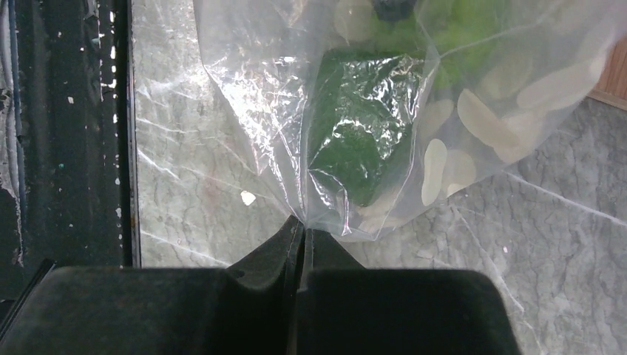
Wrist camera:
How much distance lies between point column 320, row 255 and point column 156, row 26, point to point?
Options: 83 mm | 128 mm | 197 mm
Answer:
197 mm
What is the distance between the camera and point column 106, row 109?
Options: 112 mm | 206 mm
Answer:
206 mm
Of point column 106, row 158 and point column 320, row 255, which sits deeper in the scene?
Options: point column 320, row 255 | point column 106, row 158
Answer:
point column 106, row 158
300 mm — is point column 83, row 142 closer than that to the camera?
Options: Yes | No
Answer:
Yes
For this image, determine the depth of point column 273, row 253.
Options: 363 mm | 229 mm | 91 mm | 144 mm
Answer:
91 mm
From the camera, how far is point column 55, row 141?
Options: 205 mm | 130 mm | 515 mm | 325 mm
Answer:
205 mm
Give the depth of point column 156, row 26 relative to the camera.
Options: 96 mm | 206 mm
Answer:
206 mm
